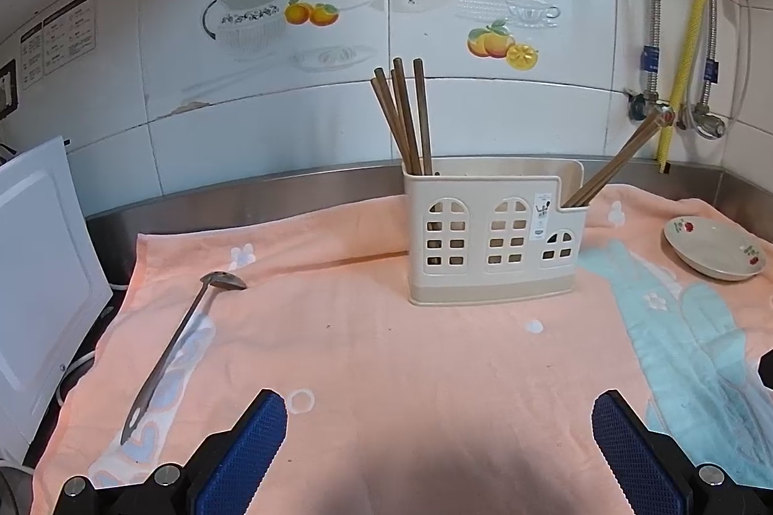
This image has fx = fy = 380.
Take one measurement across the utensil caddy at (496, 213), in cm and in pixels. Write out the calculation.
True span ≈ 15.6 cm
Edges: (494, 157), (500, 301)
Span in pixels = √((500 - 494)² + (301 - 157)²) = 144 px
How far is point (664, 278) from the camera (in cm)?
45.8
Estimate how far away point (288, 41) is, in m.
0.359
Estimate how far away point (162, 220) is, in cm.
41.3
